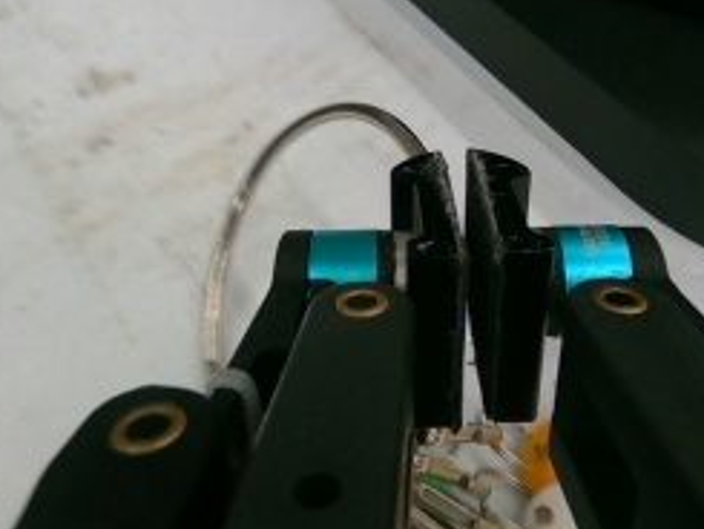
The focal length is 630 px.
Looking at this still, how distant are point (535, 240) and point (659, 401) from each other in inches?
1.26

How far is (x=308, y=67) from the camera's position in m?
0.221

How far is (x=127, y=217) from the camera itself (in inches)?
7.80

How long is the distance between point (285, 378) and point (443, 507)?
8.6 centimetres

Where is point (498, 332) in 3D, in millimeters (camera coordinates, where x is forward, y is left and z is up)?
(88, -21, -10)

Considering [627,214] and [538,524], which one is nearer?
[538,524]

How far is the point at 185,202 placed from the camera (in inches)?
7.79

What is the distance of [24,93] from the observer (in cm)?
23.5

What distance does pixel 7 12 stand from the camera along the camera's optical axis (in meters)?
0.262

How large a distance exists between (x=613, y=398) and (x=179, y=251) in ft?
0.486

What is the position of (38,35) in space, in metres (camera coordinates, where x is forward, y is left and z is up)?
(0.252, 0.122, 0.090)

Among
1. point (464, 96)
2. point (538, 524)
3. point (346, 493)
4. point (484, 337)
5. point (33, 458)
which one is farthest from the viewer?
point (464, 96)

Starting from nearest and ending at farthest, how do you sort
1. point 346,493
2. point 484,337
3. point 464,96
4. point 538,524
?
point 346,493 → point 484,337 → point 538,524 → point 464,96

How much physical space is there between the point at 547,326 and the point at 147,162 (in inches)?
6.24

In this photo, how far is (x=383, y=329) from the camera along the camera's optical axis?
0.235ft

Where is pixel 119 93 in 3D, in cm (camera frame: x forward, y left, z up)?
(22.8, 8.2, 6.1)

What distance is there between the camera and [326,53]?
22.3 cm

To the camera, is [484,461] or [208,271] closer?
[484,461]

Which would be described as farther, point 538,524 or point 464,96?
point 464,96

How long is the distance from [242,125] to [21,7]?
12.7 centimetres

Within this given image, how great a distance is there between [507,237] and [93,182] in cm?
16.2

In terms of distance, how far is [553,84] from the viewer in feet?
0.580

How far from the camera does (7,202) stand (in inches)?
8.22
